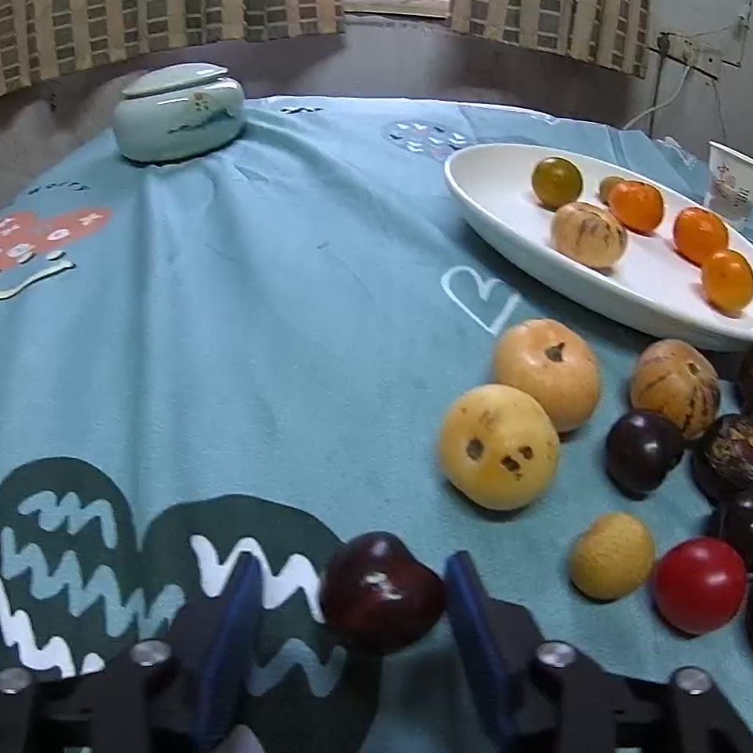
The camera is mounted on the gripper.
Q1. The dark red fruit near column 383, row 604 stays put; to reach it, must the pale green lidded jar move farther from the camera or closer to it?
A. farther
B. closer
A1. B

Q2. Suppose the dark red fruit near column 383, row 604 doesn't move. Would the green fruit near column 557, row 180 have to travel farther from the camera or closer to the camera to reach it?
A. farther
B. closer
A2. B

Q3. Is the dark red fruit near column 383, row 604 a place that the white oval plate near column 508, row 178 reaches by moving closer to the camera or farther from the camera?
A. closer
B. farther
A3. A

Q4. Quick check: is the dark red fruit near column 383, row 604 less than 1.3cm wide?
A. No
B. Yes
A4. A

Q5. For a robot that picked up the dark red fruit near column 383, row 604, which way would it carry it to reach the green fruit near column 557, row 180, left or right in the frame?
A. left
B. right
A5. B

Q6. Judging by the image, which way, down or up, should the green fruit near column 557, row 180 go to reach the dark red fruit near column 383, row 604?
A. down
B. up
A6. A

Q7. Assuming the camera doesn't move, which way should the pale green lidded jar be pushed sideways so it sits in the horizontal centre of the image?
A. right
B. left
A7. A

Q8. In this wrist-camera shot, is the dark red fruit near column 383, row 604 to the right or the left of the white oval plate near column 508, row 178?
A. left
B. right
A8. A

